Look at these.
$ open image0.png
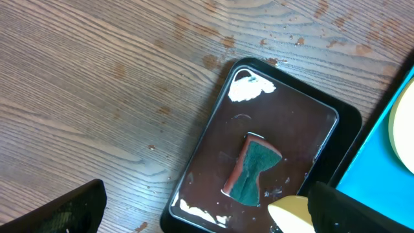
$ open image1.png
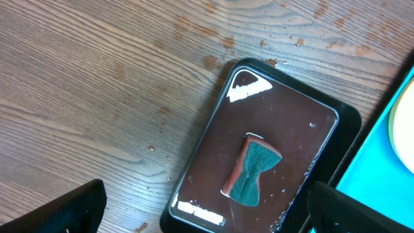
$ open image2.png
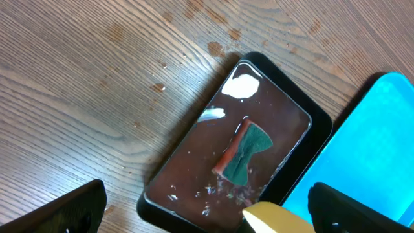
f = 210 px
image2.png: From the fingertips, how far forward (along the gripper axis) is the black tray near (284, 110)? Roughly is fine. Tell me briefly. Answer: Around 239 mm to go.
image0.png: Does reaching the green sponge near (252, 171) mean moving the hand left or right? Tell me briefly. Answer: Right, no doubt.
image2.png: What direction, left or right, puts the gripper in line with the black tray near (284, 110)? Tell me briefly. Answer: Right!
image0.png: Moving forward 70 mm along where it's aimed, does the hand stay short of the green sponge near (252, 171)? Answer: Yes.
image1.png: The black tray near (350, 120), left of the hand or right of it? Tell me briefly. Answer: Right, I think.
